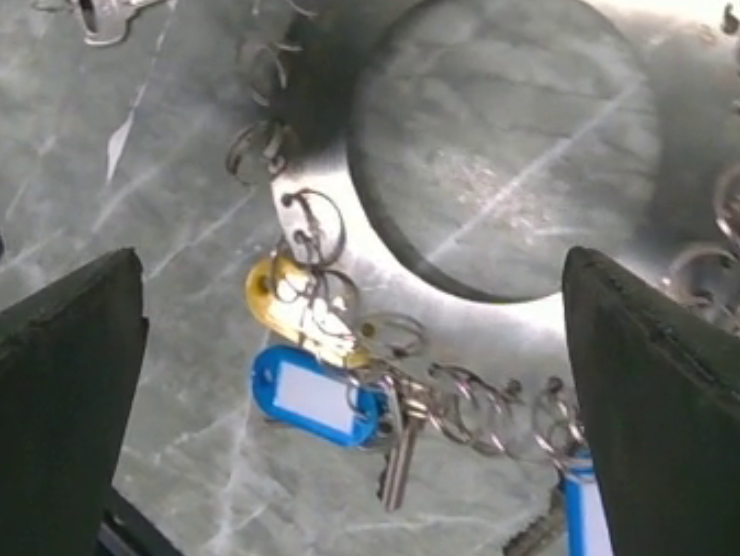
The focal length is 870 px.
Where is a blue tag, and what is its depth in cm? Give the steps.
Position in the image: (304, 394)
Endpoints: (300, 427), (330, 368)
Size in pixels = sqrt((330 - 300)^2 + (427 - 368)^2) = 66 px
True size ≈ 2.0 cm
Depth = focal length * true size / size in pixels = 870 * 2.0 / 66 = 26.4 cm
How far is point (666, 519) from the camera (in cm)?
9.5
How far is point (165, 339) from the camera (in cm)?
29.7
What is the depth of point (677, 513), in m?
0.092
